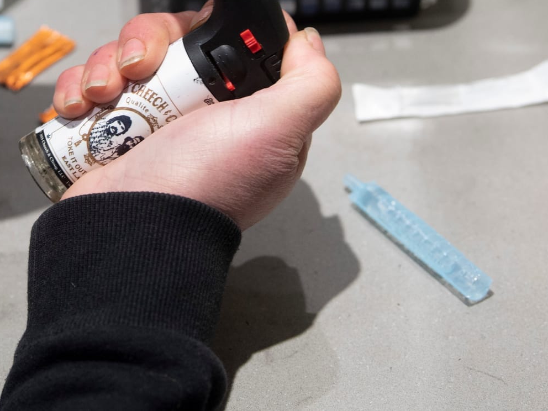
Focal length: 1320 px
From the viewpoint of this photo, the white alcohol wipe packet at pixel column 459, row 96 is 24.5 inches away.
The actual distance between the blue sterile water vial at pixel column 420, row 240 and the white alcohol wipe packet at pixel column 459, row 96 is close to 3.6 inches.
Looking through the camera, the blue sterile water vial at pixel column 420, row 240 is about 22.0 inches away.
